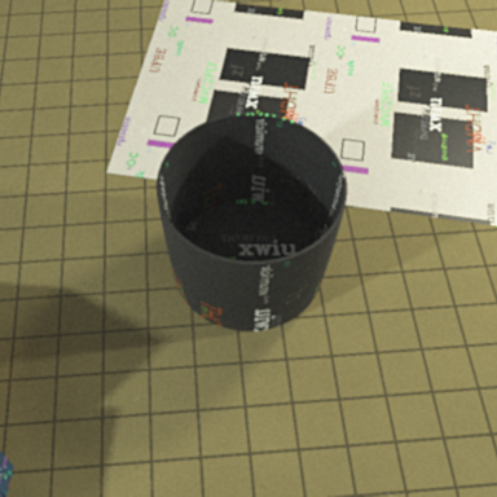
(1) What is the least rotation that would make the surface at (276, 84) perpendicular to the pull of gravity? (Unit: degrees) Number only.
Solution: 0
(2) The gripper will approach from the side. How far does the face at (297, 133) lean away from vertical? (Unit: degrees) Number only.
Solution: 2
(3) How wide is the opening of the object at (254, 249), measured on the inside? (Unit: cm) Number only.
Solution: 10.9
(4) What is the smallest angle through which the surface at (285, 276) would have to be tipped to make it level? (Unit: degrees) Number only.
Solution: 88
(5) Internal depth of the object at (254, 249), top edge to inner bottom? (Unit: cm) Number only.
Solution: 8.4
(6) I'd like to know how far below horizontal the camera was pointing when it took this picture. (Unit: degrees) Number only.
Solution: 57
